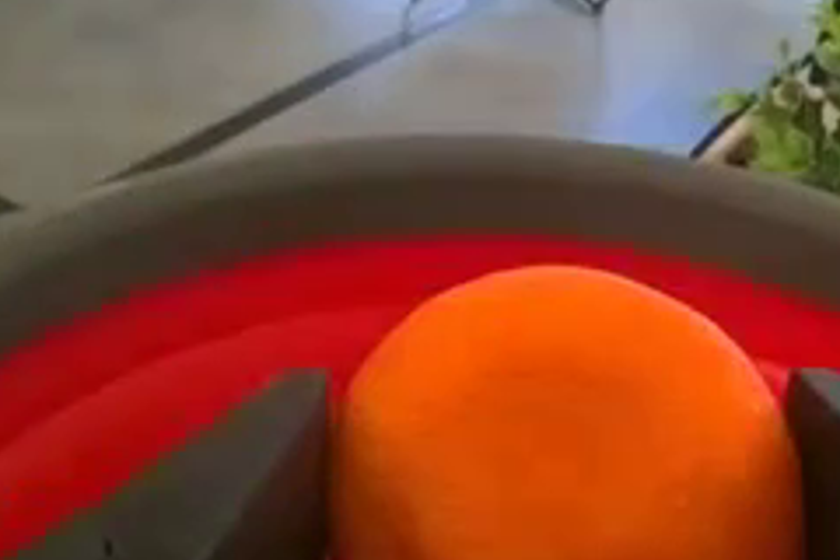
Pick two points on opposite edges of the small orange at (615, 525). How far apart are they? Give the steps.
Actual span ≈ 3.9 cm
Edges: (334, 525), (799, 525)
Span in pixels = 799 - 334 = 465 px
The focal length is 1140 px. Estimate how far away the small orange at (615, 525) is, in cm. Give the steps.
Distance from the camera = focal length · actual span / span in pixels = 1140 · 3.9 / 465 = 9.6 cm
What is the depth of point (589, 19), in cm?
294.5
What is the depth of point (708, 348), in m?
0.096
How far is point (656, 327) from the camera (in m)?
0.097
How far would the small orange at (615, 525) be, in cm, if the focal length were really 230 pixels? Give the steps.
Distance from the camera = focal length · actual span / span in pixels = 230 · 3.9 / 465 = 1.9 cm
